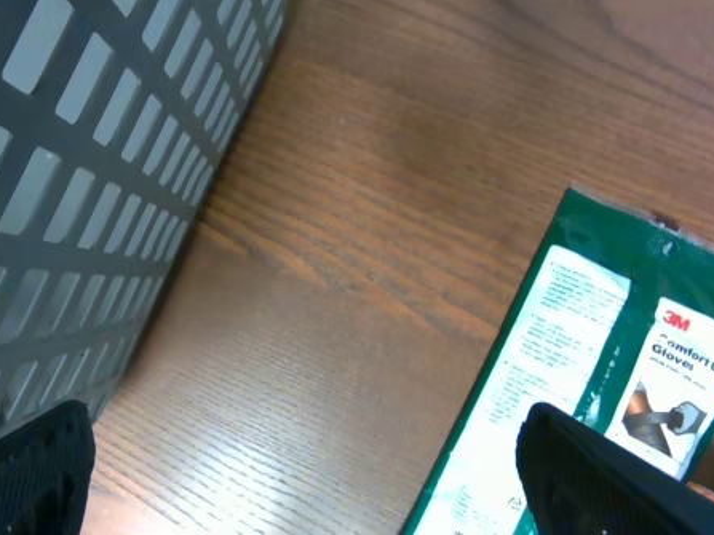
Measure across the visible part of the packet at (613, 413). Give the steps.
True span ≈ 13.3 cm
Opposite edges: (489, 353), (700, 455)
Span in the image = √((700 − 489)² + (455 − 353)²) = 234 px
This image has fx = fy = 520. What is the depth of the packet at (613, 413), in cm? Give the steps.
Distance = focal length × true span ÷ span in the image = 520 × 13.3 ÷ 234 = 29.6 cm
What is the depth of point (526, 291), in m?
0.326
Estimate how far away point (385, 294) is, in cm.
33.9
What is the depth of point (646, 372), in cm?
30.4
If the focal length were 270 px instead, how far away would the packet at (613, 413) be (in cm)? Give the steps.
Distance = focal length × true span ÷ span in the image = 270 × 13.3 ÷ 234 = 15.3 cm
